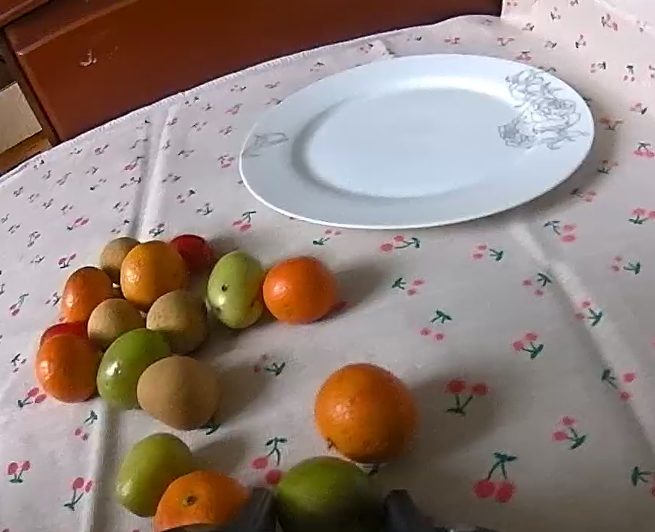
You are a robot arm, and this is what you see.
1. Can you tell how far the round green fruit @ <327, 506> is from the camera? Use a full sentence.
The camera sees the round green fruit @ <327, 506> at a depth of 12.5 cm.
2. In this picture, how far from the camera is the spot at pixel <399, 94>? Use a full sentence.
The range from the camera to the spot at pixel <399, 94> is 37.4 cm.
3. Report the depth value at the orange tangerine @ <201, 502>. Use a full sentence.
Seen from the camera, the orange tangerine @ <201, 502> lies at a depth of 15.1 cm.
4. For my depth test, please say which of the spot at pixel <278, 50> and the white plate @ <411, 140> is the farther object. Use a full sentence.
Comparing the white plate @ <411, 140> and the spot at pixel <278, 50>, the more distant object is the spot at pixel <278, 50>.
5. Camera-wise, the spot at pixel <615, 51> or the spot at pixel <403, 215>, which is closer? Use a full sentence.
Of the spot at pixel <615, 51> and the spot at pixel <403, 215>, the one in front from the camera's view is the spot at pixel <403, 215>.
